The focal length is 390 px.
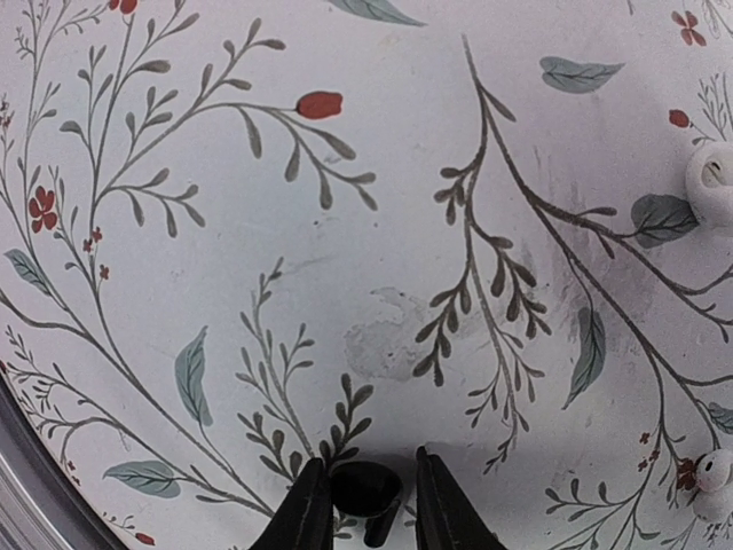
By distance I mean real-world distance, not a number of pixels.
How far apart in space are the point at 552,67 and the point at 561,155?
0.078 feet

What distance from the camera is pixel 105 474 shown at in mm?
102

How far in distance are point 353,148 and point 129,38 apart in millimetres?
81

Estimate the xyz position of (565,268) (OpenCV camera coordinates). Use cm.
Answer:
(4.8, -0.1, 8.7)

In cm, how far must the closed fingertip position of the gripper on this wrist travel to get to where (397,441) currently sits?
1.1

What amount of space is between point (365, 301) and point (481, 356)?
3.1cm

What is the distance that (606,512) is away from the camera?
0.303ft

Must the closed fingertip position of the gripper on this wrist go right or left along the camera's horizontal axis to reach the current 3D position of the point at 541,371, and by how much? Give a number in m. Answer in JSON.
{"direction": "right", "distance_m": 0.042}

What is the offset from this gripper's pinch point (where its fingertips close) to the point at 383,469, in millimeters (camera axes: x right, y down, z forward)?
(3, -1, 1)

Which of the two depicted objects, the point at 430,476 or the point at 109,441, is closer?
the point at 430,476

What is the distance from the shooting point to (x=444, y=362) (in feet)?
0.300

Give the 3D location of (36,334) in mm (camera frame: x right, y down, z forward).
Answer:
(-114, 21, 99)

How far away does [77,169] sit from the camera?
0.306ft

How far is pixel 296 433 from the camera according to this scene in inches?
3.76

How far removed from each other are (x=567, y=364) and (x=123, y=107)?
14.1cm

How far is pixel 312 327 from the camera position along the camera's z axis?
0.093 m

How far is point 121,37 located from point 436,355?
5.15 inches

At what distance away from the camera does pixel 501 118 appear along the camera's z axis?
8.5 centimetres

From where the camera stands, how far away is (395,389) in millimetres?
93

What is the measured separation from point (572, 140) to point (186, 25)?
10.9cm

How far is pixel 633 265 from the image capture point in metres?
0.086

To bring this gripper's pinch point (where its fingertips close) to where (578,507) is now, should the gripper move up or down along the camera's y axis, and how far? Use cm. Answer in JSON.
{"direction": "down", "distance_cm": 1.9}

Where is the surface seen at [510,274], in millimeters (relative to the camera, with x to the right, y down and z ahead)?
(34, 0, 88)
